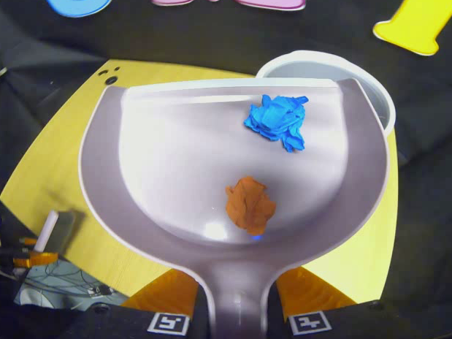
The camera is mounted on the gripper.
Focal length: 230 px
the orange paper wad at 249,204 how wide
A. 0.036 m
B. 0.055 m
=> A.
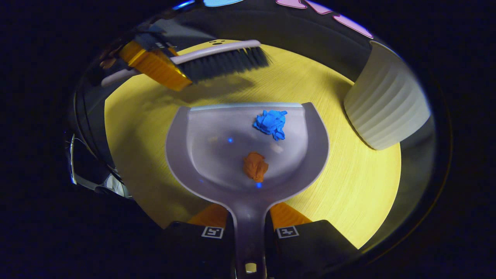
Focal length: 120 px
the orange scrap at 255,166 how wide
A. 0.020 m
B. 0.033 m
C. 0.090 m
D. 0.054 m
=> B.
